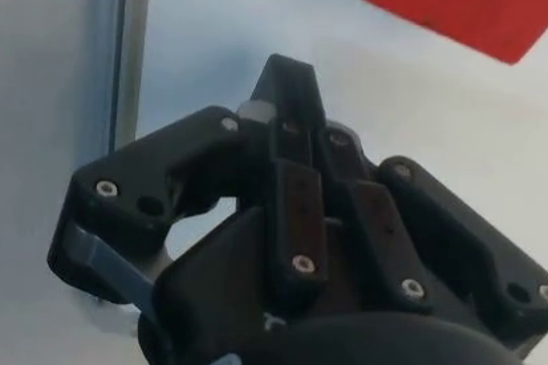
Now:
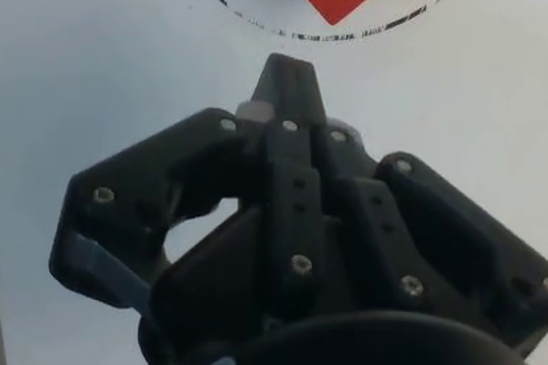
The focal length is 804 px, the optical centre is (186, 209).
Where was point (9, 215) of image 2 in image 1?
out of view
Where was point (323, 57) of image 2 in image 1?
out of view
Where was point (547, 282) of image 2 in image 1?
moved
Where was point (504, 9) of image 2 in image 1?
out of view
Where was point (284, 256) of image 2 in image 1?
moved
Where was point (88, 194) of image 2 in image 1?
moved
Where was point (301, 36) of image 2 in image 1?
out of view
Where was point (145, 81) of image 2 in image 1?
out of view
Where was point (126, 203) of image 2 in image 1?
moved
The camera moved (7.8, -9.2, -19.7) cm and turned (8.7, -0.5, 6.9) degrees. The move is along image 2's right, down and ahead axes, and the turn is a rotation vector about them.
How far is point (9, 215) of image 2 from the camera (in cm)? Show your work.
In image 1: out of view, so can't triangulate
Depth ≈ 43.8 cm
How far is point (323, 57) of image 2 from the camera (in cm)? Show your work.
In image 1: out of view, so can't triangulate
Depth ≈ 38.4 cm
